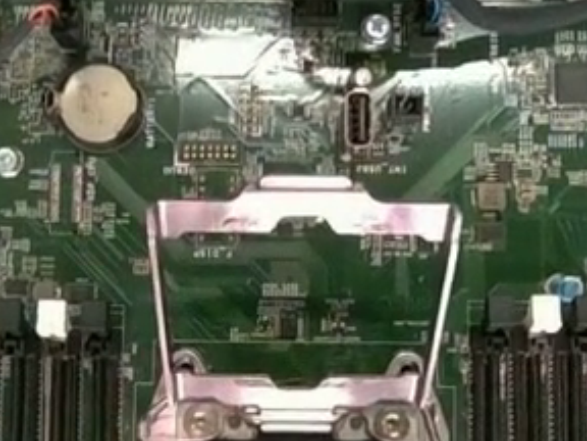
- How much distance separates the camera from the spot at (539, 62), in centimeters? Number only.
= 21.4
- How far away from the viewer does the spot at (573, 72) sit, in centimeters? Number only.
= 21.3
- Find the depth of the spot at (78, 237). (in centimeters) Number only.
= 20.4
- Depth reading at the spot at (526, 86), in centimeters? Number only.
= 21.3
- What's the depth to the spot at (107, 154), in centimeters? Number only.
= 20.7
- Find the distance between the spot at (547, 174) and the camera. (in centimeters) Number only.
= 21.0
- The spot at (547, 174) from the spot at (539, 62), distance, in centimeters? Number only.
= 3.0
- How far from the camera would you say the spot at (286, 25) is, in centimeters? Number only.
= 21.3
